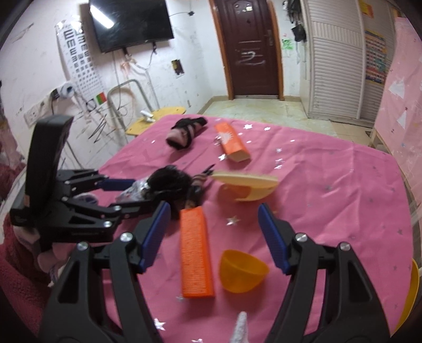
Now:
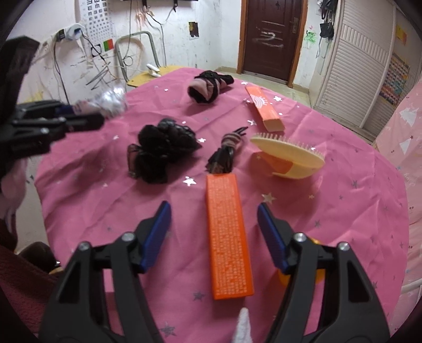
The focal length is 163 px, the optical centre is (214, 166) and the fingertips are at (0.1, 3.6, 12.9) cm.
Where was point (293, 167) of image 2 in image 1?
[253, 191]
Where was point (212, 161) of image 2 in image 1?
[185, 199]
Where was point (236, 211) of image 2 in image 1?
[201, 234]
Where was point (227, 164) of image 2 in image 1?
[199, 199]
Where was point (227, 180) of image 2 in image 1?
[195, 212]
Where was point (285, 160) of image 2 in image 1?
[245, 187]
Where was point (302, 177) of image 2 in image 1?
[261, 197]
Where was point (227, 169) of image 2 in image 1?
[198, 203]
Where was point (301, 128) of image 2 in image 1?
[268, 150]
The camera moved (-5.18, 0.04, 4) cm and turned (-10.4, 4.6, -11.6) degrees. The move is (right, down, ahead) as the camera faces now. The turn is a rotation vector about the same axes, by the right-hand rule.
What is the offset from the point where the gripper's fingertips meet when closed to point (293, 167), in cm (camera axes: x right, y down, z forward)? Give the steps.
Same point in image 1: (253, 191)
Lens distortion: too large to triangulate
Depth: about 14.0 cm
Right of the camera: about 7.5 cm
Down from the camera: about 0.1 cm
From the fingertips = (right, down, depth) - fingertips = (7.5, 0.1, 14.0) - (0.1, 3.6, 12.9) = (7.4, -3.5, 1.1) cm
Between the fingers? no
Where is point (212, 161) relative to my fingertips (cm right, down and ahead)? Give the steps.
Same point in image 1: (185, 199)
Lens distortion: small
Corrected for the turn = (185, 199) rotated by (10.4, -4.6, 11.6) degrees = (169, 162)
Shift in x = 169 - 212 = -43 px
Pixels from centre = 169 - 214 = -45 px
Depth = (focal length * move right - pixels from centre * move ahead) / shift = (163 * (-5.18) - (-45) * 4) / (-43) = (-844.34 - (-180)) / (-43) = -664.34 / (-43) = 15.4 cm
Right of the camera = (x - centre x) * depth / focal length = (212 - 214) * 15.4 / 163 = -0.2 cm
Down from the camera = (y - centre y) * depth / focal length = (161 - 166) * 15.4 / 163 = -0.5 cm
From the fingertips = (right, down, depth) - fingertips = (-0.2, -0.5, 15.4) - (0.1, 3.6, 12.9) = (-0.3, -4.1, 2.5) cm
Between the fingers? no
